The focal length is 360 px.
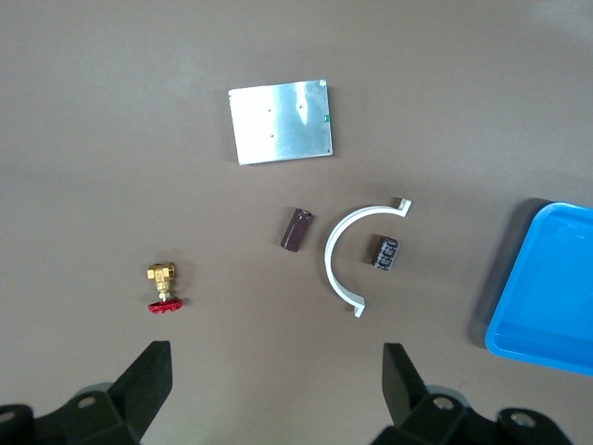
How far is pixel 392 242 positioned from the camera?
21.15 inches

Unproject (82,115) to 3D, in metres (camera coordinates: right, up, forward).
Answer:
(-0.315, 0.161, 0.515)

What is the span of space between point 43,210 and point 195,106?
29.0 centimetres

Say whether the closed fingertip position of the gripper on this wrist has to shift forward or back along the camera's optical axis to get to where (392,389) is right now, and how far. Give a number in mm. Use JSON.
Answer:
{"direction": "back", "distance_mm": 28}

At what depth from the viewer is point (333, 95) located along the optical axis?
0.513 meters

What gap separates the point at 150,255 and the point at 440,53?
1.726ft

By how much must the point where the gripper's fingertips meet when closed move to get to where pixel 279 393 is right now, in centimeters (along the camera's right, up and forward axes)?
(-2.5, -23.3, 46.7)

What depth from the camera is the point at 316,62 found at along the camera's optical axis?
0.502 meters

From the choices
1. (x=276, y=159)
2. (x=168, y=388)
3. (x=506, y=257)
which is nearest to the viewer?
(x=168, y=388)

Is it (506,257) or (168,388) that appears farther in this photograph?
(506,257)

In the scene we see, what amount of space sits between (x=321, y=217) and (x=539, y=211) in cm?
32.1

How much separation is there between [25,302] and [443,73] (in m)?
0.742

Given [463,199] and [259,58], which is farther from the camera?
[463,199]

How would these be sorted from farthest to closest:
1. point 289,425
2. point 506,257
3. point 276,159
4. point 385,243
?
point 289,425
point 506,257
point 385,243
point 276,159

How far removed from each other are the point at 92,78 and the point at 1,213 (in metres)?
0.256

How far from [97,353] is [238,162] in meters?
0.410

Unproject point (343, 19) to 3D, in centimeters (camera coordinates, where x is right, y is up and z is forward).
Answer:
(6.0, 28.3, 48.9)

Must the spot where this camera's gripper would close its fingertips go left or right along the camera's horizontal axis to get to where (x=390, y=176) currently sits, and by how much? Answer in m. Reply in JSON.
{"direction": "right", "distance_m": 0.148}

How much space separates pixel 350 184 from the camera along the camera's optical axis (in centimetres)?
54.4

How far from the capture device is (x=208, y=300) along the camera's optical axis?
588 mm

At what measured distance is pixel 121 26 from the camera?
1.600 feet

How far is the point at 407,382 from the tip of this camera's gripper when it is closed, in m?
0.066

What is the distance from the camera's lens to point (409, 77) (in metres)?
0.507

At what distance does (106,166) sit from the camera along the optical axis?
53.3cm

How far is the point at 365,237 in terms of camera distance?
564 millimetres

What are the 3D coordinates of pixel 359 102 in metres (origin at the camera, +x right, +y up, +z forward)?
(0.086, 0.178, 0.515)

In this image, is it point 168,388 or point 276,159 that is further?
point 276,159
